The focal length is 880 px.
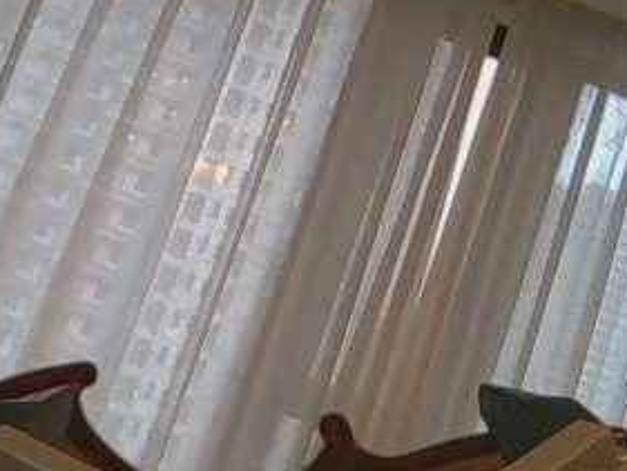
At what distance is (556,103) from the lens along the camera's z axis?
275.3 cm

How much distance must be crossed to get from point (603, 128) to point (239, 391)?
4.499ft

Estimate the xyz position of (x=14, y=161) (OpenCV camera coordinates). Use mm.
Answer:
(-844, -209, 2409)

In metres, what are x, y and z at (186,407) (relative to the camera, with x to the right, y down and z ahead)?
(-0.356, 0.476, 2.445)

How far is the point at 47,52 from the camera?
2.451 metres

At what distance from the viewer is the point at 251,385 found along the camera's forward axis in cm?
248.5

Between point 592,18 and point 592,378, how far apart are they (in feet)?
3.617

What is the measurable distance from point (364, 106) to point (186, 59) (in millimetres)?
544

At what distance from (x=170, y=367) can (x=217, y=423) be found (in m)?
0.203

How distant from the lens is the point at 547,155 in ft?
8.970

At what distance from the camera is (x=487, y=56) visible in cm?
271.8

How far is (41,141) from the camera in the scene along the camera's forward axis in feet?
7.966

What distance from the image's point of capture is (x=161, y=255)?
2.467 meters

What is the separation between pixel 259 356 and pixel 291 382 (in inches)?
4.59

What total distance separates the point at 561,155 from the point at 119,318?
1.412 metres

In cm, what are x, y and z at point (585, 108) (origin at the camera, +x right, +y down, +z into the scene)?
(83.2, -39.5, 277.0)

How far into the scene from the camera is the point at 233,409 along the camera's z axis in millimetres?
2470

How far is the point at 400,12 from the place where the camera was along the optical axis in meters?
2.664
